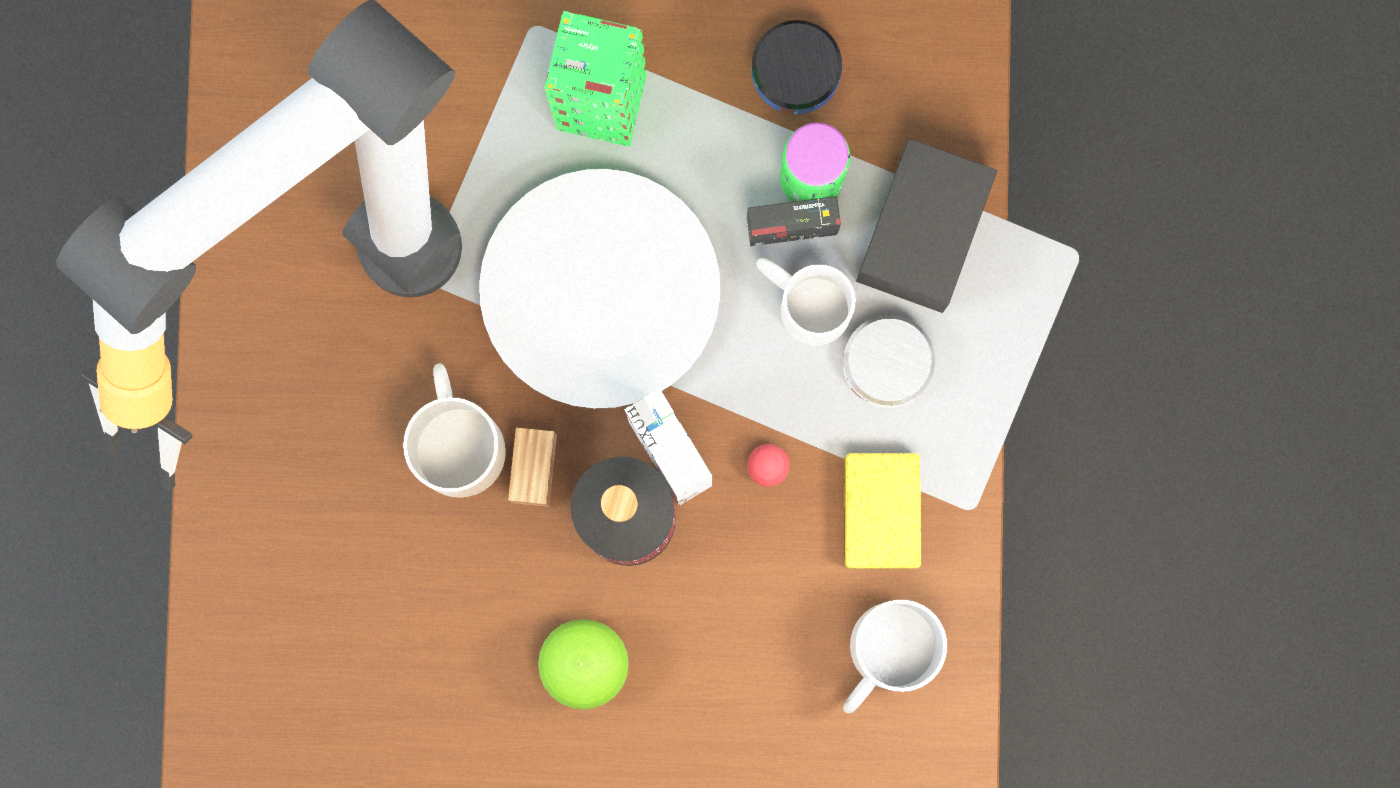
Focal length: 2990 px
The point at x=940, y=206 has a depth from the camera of 2.74 meters.
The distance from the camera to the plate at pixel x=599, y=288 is 2.81 meters.
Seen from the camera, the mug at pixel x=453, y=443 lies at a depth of 2.80 meters.
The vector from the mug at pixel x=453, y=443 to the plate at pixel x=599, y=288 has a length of 0.20 meters.
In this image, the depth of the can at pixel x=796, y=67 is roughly 2.80 meters.
